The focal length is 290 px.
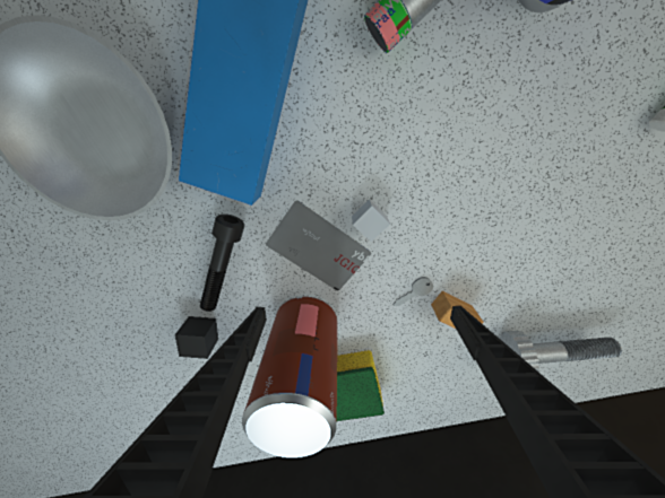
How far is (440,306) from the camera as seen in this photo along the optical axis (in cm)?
27.4

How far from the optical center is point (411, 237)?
263 mm

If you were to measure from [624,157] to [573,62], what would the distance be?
90mm

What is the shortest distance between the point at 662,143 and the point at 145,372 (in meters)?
0.550

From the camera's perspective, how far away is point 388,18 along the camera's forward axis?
0.582ft

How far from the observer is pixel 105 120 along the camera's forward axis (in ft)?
0.741

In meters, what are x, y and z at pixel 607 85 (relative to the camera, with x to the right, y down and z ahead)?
(0.201, -0.119, 0.210)

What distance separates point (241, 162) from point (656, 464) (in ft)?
2.318

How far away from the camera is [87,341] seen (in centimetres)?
32.5

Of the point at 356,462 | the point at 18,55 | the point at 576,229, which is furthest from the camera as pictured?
the point at 356,462

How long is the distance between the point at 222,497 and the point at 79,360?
1.476ft

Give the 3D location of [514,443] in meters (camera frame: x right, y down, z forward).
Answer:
(0.325, 0.348, 0.495)

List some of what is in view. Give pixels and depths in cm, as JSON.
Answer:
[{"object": "battery", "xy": [400, 12], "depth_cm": 17.6}, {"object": "card", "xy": [317, 246], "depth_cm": 26.8}, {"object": "cube", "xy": [370, 220], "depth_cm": 23.4}, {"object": "block", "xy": [445, 307], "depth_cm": 26.7}, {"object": "can", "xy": [295, 382], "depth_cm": 19.2}, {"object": "key", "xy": [416, 289], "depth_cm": 28.2}]

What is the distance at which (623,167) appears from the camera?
23.2 cm

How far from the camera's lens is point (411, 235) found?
10.30 inches

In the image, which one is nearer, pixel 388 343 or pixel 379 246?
pixel 379 246

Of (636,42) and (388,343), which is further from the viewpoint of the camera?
(388,343)

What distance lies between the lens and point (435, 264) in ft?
0.896
